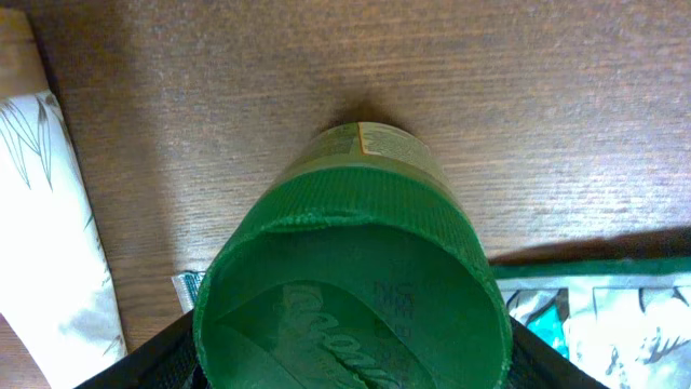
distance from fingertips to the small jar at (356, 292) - 0.02 m
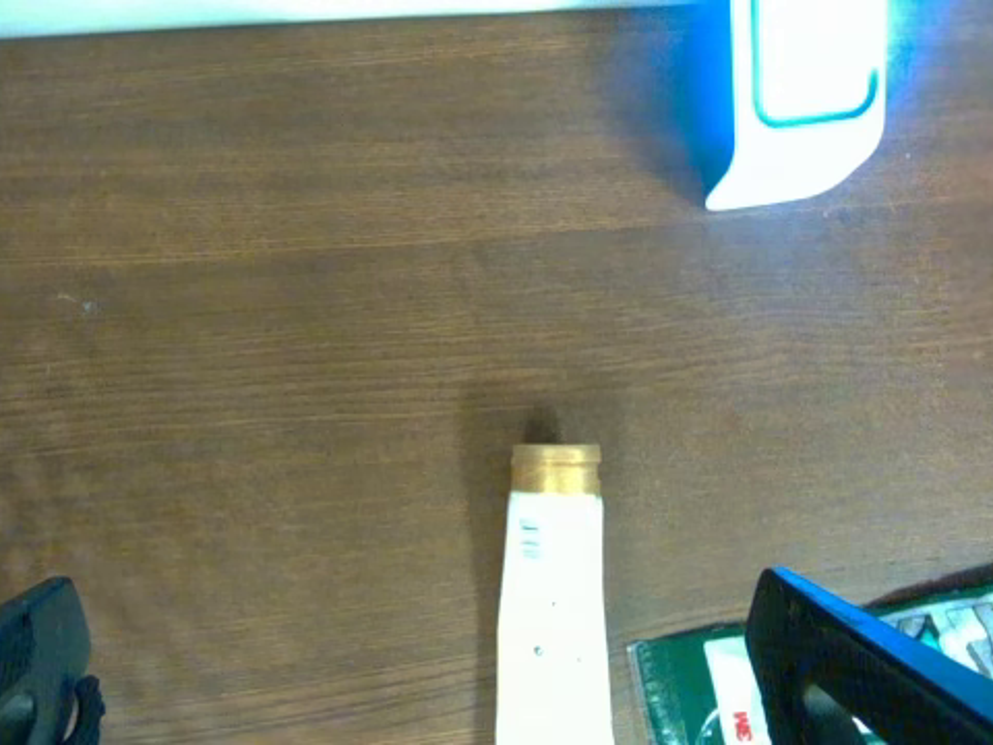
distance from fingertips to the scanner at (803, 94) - 0.39 m
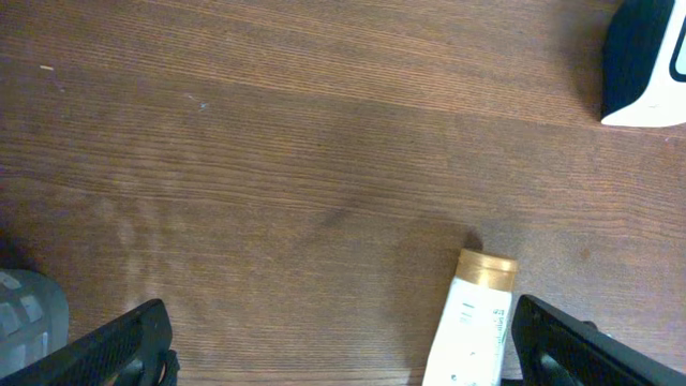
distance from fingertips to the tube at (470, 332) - 0.23 m
